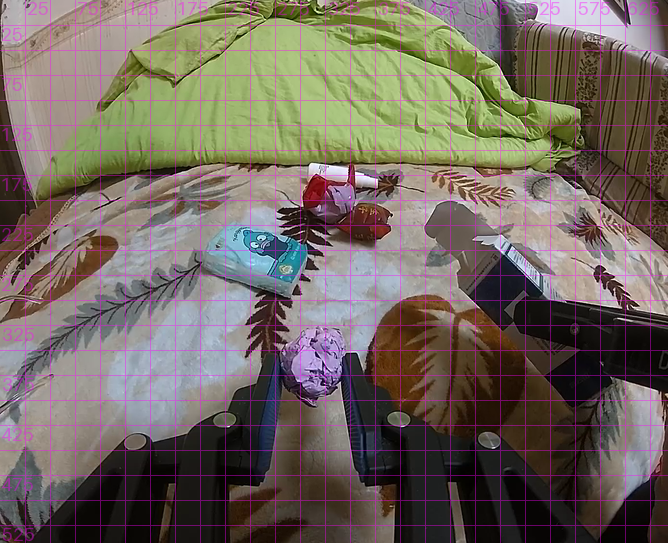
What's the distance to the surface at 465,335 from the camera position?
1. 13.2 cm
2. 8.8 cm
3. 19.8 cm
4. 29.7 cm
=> 3
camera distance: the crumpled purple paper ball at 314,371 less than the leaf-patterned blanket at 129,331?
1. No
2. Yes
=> 2
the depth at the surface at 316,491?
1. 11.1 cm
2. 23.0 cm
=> 1
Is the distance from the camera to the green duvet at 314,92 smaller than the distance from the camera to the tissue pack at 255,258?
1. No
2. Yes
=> 1
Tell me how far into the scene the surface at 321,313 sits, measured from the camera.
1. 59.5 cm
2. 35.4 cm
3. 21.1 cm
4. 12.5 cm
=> 3
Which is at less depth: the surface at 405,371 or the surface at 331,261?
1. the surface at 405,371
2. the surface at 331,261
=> 1
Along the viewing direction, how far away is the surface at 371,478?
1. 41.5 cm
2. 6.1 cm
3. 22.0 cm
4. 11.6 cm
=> 2
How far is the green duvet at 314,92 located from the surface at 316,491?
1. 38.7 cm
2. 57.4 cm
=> 2
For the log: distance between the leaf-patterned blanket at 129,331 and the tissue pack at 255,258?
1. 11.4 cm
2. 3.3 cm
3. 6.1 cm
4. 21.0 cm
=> 1
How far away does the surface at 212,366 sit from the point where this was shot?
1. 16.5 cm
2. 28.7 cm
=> 1
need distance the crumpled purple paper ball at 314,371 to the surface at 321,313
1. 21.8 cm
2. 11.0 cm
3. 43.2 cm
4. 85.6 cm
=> 2
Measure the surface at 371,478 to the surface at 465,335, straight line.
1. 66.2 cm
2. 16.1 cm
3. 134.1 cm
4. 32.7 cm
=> 2
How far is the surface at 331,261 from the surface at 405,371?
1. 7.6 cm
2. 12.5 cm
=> 2
